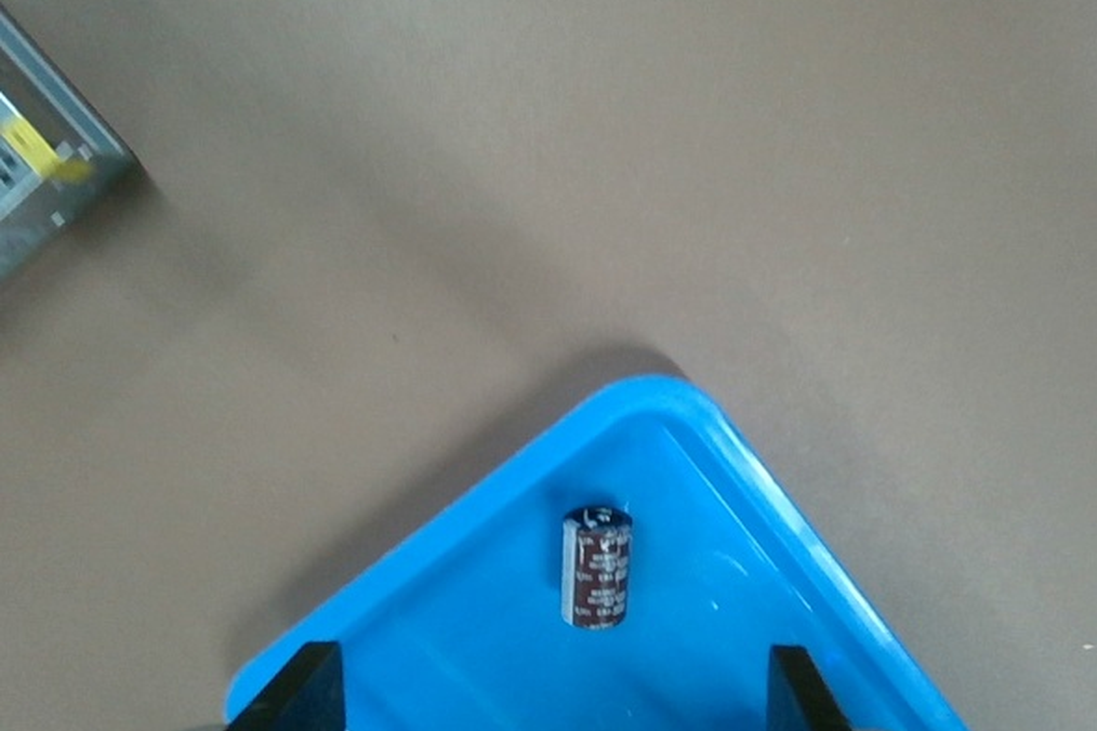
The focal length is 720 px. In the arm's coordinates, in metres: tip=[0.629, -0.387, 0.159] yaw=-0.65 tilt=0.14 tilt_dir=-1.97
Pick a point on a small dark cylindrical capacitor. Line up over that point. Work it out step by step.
Small dark cylindrical capacitor: pixel (599, 568)
Where the gripper would land: (564, 474)
Gap right in the picture: about 0.014 m
Gap up in the picture: about -0.032 m
Picture right, in the arm's axes = (cos(yaw), sin(yaw)) = (cos(-0.65), sin(-0.65)) = (0.796, -0.605)
Picture up, in the arm's axes = (-sin(yaw), cos(yaw)) = (0.605, 0.796)
Move = gap right * picture right + gap up * picture up = 0.014 * (0.796, -0.605) + (-0.032) * (0.605, 0.796) = (-0.008, -0.034) m
Goal = tip + move = (0.629, -0.387) + (-0.008, -0.034) = (0.621, -0.421) m
Distance to move = sqrt((-0.008)^2 + (-0.034)^2) = 0.035 m
Lined up before the move (within 0.02 m)? 0.035 >= 0.02, so no
